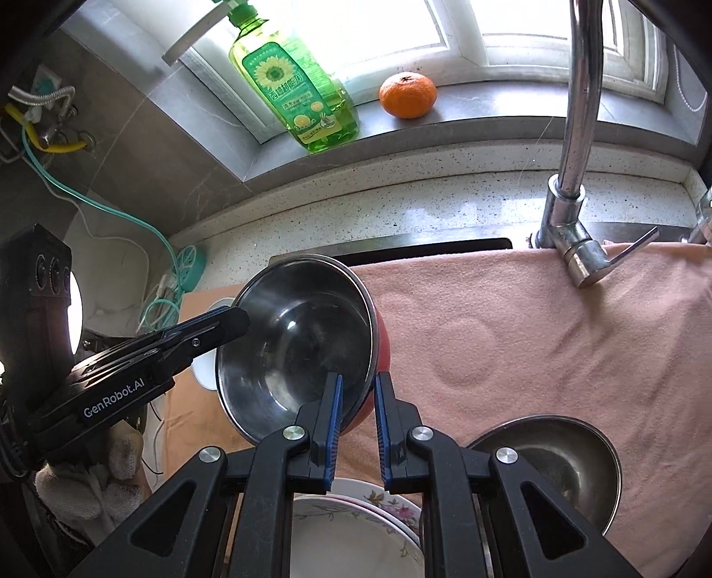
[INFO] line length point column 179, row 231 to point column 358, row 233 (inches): 19.2
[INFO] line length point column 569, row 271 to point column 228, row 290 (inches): 17.6
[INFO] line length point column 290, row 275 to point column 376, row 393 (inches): 3.6
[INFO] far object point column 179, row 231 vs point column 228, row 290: point column 179, row 231
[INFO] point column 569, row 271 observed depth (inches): 7.8
